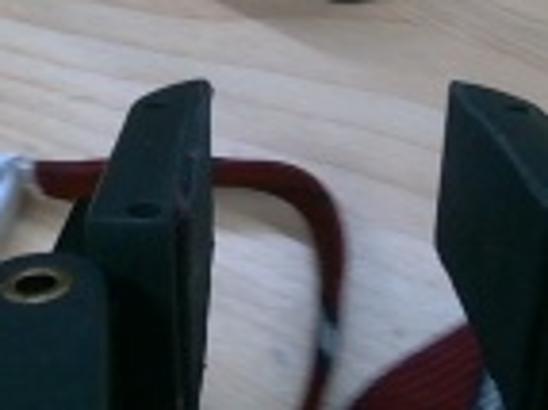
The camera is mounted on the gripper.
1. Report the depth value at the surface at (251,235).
17.1 cm
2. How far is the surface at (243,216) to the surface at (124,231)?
9.9 cm
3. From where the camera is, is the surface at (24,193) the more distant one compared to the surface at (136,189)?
Yes
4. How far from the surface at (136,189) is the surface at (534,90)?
13.2 cm
